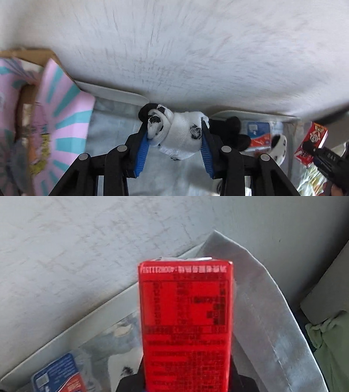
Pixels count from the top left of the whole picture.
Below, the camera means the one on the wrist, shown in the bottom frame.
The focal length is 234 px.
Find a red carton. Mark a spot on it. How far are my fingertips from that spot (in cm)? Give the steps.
Where the fingertips would meet: at (185, 358), depth ≈ 12.9 cm
Red carton: at (187, 354), depth ≈ 7.9 cm
Forward = object depth - fingertip depth = 7.9 - 12.9 = -5.0 cm
Right of the fingertips ≈ 0.0 cm
Down from the fingertips ≈ -1.6 cm
Total distance = √(forward² + right² + down²) = √((-5.0)² + 0.0² + (-1.6)²) = 5.2 cm
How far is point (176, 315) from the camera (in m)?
0.08
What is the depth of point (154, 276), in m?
0.07
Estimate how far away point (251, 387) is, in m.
0.08
